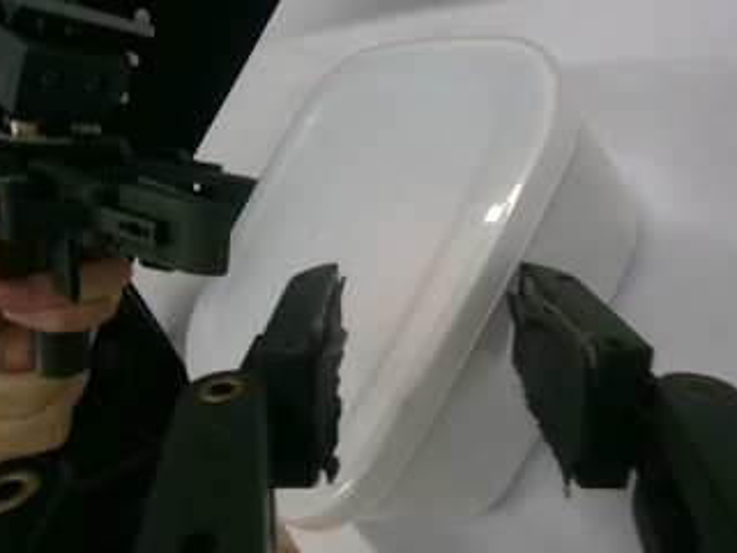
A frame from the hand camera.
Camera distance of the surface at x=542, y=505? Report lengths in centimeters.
Maybe 14.1 centimeters.
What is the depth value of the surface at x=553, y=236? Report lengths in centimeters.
The depth is 11.4 centimeters.
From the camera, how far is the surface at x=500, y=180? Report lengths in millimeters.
The depth is 107 millimeters.
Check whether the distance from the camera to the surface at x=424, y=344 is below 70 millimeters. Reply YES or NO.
NO
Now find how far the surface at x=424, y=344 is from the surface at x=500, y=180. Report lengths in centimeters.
Roughly 3.9 centimeters in a straight line.
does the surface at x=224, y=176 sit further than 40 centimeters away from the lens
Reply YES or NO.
NO
